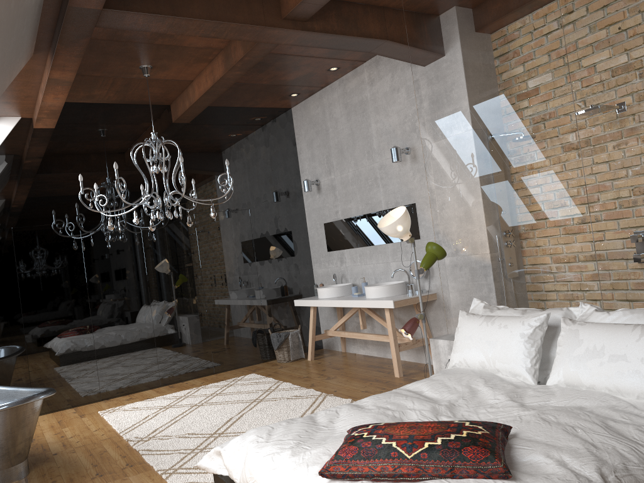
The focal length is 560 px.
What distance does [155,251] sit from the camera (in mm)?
6622

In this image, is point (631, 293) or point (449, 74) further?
point (449, 74)

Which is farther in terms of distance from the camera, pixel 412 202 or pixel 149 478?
pixel 412 202

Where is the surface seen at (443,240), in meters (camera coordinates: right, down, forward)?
(1.00, -0.01, 4.59)

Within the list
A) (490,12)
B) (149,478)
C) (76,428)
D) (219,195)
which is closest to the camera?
(149,478)

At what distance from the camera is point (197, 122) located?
277 inches

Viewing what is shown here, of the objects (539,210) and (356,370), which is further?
(356,370)

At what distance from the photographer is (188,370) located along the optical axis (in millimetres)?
6707

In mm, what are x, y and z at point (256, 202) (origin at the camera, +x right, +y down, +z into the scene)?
(-867, -510, 7358)

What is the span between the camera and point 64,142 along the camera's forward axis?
6.21 metres

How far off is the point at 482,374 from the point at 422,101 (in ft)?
7.64

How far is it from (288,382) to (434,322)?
163cm

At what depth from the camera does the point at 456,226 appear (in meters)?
4.44

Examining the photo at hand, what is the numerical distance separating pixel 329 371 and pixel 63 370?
2878mm

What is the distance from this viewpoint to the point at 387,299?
18.2ft

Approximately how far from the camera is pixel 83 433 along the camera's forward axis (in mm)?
4930

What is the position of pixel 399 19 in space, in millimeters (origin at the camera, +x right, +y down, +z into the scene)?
(684, -1969, 4954)

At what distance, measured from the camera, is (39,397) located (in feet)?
12.5

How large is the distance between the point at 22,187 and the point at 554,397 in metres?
5.54

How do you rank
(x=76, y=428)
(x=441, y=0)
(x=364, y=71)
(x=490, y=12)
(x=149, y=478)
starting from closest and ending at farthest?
(x=149, y=478) → (x=490, y=12) → (x=441, y=0) → (x=76, y=428) → (x=364, y=71)

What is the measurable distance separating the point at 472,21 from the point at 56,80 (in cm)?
346

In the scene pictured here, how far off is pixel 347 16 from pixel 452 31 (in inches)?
36.1

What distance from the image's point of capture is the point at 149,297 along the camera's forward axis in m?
6.54
